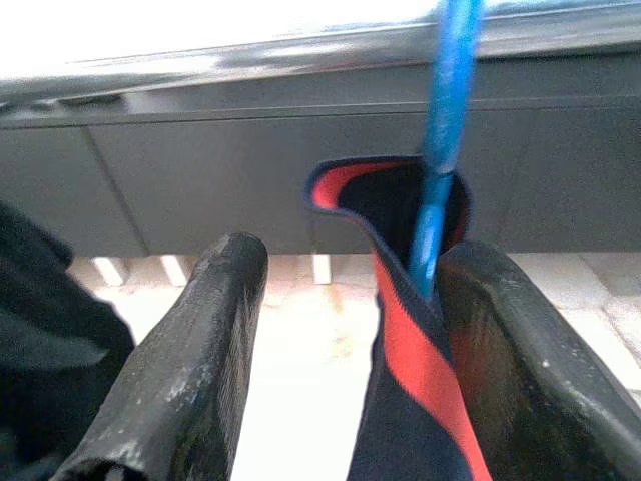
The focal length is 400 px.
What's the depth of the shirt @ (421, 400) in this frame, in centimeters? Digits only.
9.4
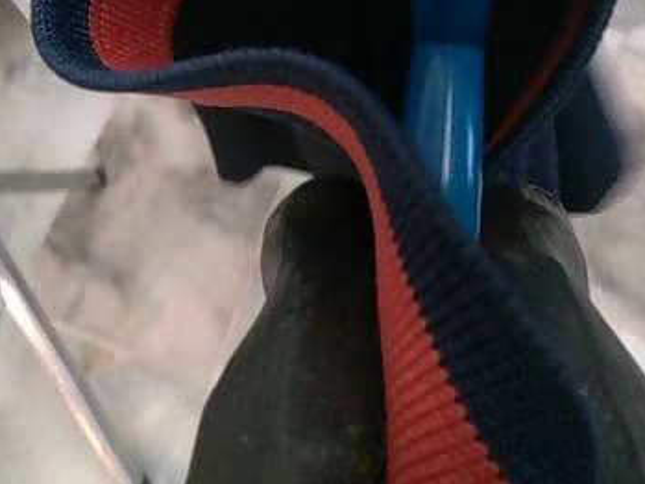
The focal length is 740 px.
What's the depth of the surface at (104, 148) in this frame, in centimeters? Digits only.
99.5
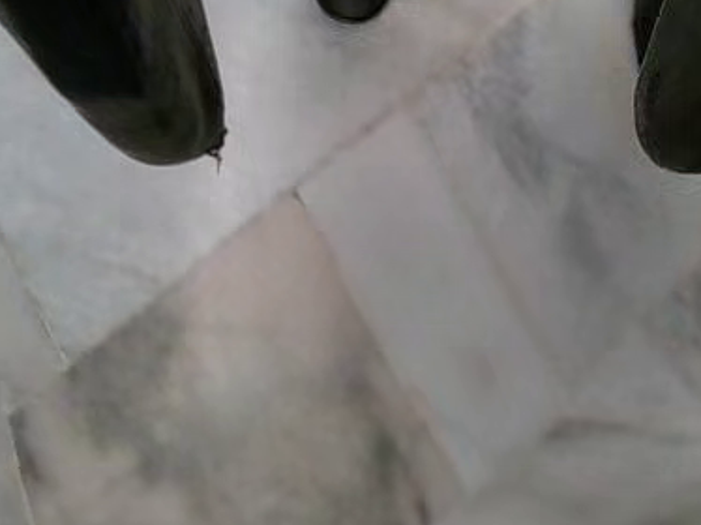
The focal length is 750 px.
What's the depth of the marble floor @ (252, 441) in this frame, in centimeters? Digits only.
62.1
